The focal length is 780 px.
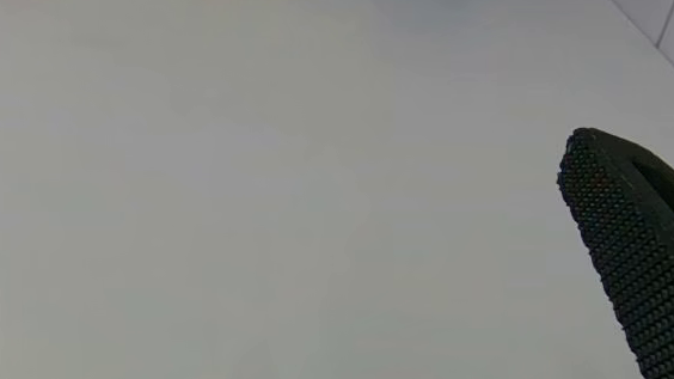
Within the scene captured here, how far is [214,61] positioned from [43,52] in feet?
0.319

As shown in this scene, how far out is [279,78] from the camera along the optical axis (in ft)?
1.374

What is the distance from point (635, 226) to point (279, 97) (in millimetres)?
307

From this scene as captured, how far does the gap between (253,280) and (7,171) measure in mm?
129

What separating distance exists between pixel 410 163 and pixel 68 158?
0.157m

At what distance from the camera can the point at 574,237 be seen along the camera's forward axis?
0.338 meters

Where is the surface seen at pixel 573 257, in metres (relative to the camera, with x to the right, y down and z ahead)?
(0.091, 0.027, 0.327)

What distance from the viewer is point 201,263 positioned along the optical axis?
0.986ft

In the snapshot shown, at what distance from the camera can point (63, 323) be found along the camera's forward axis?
0.882 ft

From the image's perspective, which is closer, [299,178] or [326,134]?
[299,178]

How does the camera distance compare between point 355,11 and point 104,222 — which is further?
point 355,11

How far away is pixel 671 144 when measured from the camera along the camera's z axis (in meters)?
0.401

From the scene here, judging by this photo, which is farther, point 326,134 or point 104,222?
point 326,134

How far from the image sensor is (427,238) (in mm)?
327

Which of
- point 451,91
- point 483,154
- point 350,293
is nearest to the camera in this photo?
point 350,293

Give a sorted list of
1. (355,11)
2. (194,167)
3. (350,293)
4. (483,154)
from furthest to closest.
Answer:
(355,11), (483,154), (194,167), (350,293)

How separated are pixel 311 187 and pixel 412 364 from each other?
0.102 m

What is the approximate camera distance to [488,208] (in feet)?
1.138

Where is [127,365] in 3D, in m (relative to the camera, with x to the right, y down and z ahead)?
(-0.071, 0.060, 0.257)

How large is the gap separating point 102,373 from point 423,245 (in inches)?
5.46

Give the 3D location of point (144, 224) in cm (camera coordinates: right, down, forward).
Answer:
(-8.0, 1.4, 31.5)

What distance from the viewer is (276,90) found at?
1.344ft

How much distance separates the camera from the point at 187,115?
38.4 centimetres
